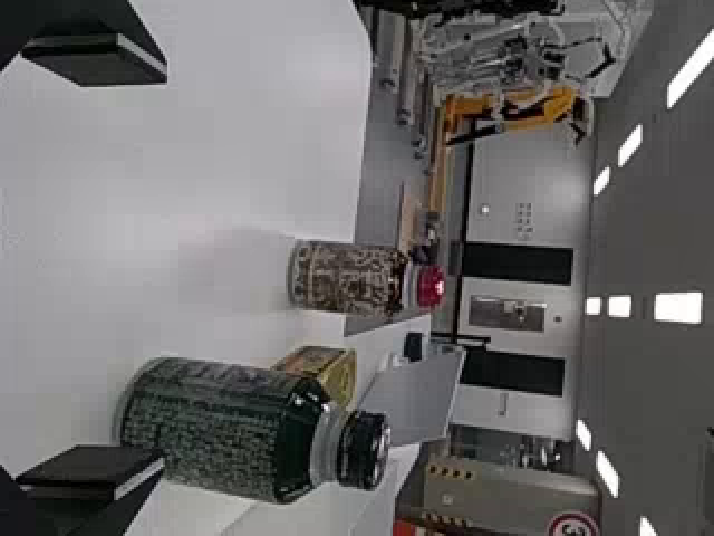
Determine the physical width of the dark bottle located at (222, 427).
My estimate is 0.062 meters.

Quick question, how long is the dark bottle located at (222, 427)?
0.138 meters or so.

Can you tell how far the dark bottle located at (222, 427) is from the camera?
I'd say 0.232 meters.

